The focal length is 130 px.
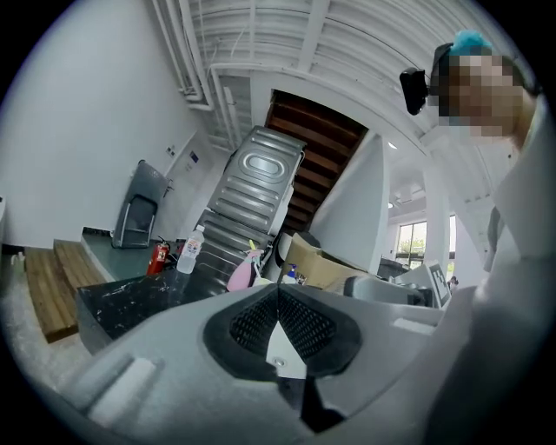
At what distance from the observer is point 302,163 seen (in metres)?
1.94

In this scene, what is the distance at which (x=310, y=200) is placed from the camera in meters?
2.36

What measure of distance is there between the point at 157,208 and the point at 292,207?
2353 mm

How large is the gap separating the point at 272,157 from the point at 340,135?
4.033 ft

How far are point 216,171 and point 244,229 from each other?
2818 mm

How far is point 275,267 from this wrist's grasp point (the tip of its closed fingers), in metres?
1.50

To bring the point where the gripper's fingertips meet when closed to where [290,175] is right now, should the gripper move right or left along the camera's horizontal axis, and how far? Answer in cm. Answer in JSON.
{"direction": "right", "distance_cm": 9.0}

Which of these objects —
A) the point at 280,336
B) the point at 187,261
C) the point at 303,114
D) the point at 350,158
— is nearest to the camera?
the point at 280,336

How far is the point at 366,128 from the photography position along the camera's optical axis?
4.317ft

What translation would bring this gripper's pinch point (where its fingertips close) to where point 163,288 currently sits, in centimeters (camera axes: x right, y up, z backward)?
(-34.2, -14.6, -17.5)

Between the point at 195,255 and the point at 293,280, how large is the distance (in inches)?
16.53

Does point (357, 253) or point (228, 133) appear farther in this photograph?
point (228, 133)

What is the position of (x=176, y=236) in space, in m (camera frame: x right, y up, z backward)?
(-2.305, -0.364, -2.543)

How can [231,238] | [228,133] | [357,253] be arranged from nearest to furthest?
[231,238] < [357,253] < [228,133]

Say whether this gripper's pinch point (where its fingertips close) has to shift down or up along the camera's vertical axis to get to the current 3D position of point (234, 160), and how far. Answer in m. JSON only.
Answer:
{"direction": "up", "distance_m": 0.532}

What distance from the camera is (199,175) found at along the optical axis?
2.65m

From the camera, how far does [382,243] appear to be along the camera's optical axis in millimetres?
939

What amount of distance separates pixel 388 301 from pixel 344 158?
208.8 cm

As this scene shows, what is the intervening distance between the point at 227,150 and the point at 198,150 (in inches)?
25.26

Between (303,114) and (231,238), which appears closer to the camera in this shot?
(231,238)

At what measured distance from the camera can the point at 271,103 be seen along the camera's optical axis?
1.36 metres

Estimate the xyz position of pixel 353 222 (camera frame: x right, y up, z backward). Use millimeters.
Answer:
(854, -13, -1371)

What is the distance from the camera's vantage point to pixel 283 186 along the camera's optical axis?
966 millimetres

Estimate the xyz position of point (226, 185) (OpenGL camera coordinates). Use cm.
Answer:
(-38.1, 26.2, -91.3)

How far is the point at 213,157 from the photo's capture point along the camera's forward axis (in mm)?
2880

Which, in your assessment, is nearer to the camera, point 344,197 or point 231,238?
point 231,238

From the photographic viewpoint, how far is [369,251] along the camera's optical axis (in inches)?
37.98
